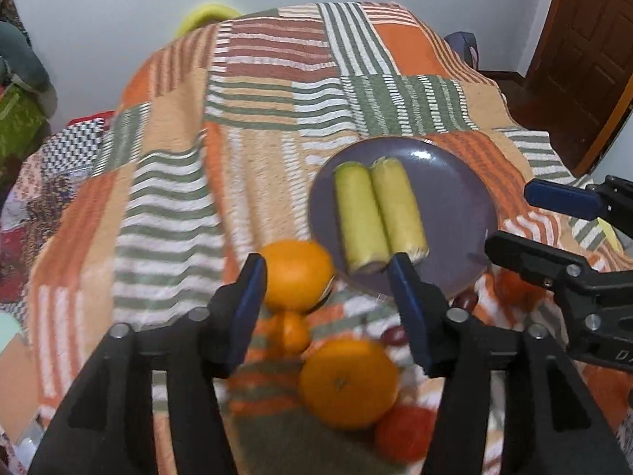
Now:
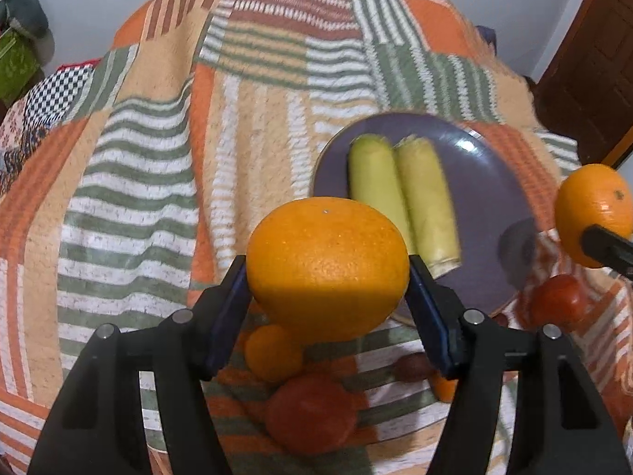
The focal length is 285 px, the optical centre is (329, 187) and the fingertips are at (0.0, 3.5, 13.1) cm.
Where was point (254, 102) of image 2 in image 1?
[255, 147]
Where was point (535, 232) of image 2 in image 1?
[500, 221]
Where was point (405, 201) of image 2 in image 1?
[380, 211]
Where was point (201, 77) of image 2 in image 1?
[210, 132]
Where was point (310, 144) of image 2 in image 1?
[304, 175]
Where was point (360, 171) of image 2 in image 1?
[342, 192]
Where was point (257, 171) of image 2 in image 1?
[264, 202]
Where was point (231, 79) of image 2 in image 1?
[235, 130]
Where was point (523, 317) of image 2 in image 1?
[495, 293]
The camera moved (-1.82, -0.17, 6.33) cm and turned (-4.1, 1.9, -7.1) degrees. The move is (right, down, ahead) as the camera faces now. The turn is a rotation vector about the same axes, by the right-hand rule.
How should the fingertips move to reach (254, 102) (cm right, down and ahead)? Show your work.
In image 1: (255, 147)
Lens distortion: too large to triangulate
Estimated depth ≈ 24.8 cm
Right of the camera ≈ -6.9 cm
Down from the camera ≈ -7.8 cm
Offset = (right, down, depth) - fingertips = (-6.9, -7.8, 24.8) - (0.0, 3.5, 13.1) = (-6.9, -11.3, 11.7) cm
Would the fingertips close on that exact spot? no
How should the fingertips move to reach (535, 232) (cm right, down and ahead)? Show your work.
In image 1: (500, 221)
Lens distortion: too large to triangulate
Estimated depth ≈ 19.8 cm
Right of the camera ≈ 17.9 cm
Down from the camera ≈ 3.9 cm
Offset = (right, down, depth) - fingertips = (17.9, 3.9, 19.8) - (0.0, 3.5, 13.1) = (17.9, 0.4, 6.7) cm
Would the fingertips close on that exact spot? no
